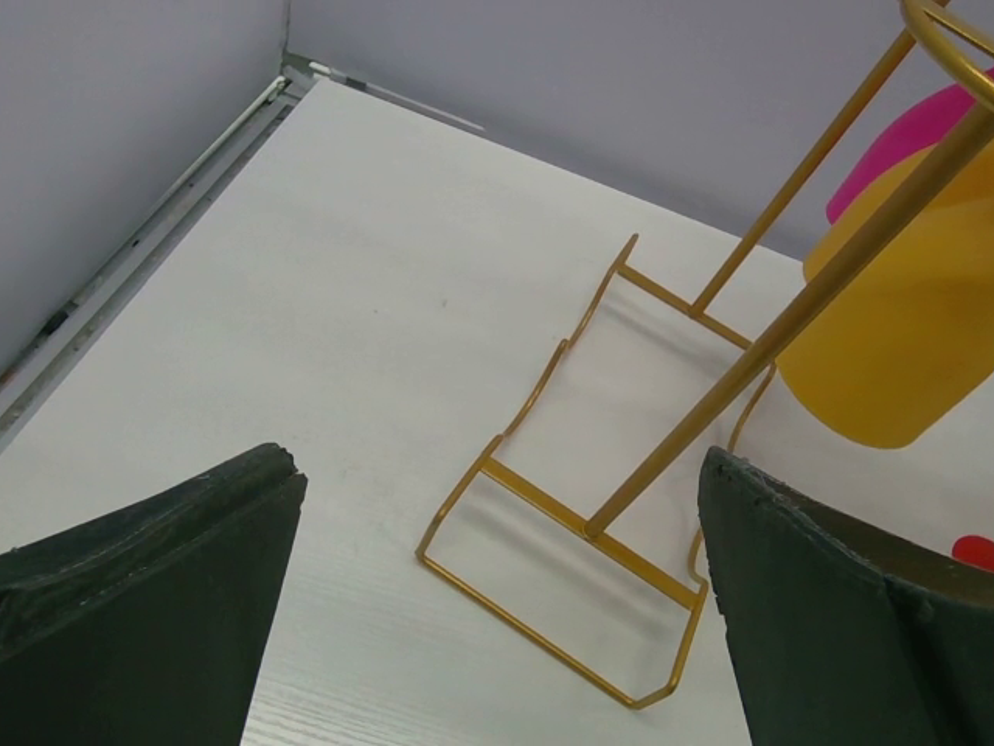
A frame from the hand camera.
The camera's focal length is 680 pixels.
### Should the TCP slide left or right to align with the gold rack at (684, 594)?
right

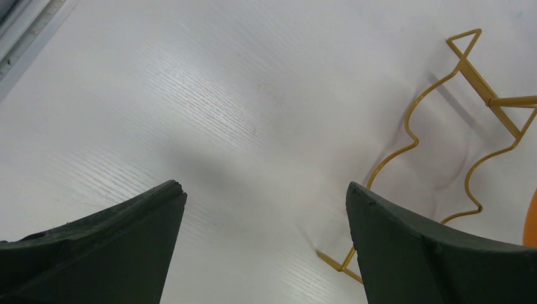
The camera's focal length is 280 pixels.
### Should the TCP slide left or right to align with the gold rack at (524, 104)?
right

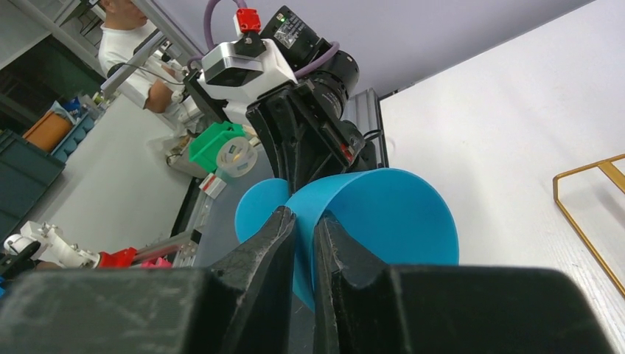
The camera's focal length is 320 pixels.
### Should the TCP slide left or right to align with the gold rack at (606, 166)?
right

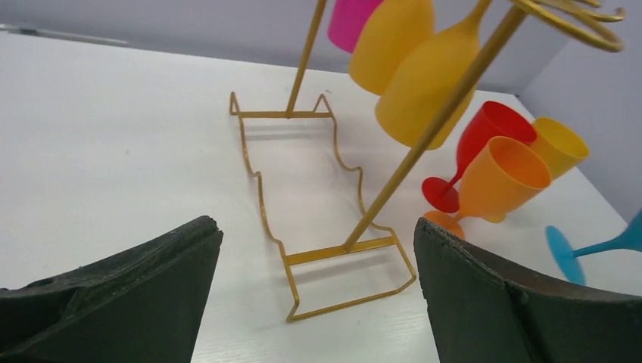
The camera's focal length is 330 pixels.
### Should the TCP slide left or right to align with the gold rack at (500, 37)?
right

